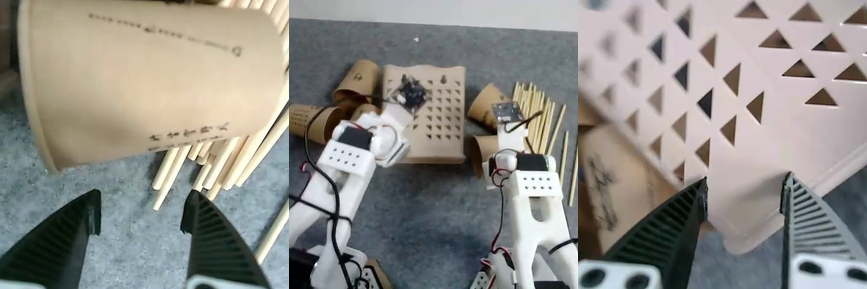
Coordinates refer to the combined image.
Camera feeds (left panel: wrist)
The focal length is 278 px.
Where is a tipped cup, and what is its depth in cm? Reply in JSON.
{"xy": [155, 80], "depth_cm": 9.2}
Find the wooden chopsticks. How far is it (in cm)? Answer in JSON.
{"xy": [211, 167], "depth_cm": 16.7}
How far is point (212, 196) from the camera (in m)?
0.177
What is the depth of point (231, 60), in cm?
9.7
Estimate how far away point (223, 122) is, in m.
0.106
